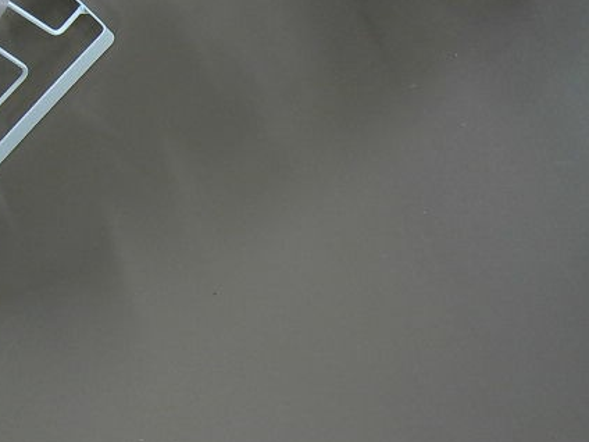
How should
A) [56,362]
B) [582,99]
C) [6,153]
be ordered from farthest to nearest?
[6,153]
[56,362]
[582,99]

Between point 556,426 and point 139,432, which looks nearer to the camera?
point 556,426

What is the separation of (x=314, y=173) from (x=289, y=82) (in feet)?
0.205

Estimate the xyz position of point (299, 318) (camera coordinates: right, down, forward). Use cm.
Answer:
(0.3, 6.0, 39.2)

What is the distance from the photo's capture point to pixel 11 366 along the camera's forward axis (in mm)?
418

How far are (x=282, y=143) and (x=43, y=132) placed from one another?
0.548 ft

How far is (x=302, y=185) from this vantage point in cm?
40.6

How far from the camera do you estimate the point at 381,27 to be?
416 mm

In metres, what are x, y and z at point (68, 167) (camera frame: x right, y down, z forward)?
(-0.152, -0.036, 0.436)

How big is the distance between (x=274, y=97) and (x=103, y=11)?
139 mm

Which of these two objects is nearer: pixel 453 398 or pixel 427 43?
pixel 453 398

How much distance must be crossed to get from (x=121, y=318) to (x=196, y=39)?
0.191m

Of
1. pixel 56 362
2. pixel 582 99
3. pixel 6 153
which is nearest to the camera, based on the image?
pixel 582 99

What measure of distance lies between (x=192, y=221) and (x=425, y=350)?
16.5 cm

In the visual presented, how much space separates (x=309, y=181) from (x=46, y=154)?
182mm

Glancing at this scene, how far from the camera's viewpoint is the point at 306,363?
38.6cm

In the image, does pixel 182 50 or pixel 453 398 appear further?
pixel 182 50

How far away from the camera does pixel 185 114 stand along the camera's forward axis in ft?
1.403

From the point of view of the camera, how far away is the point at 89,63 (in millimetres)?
444

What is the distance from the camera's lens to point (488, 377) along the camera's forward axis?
0.368 meters

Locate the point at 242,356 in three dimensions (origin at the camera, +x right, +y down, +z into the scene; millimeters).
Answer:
(-32, 83, 394)

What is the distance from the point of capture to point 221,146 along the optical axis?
1.376 feet

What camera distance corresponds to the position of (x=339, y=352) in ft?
1.261
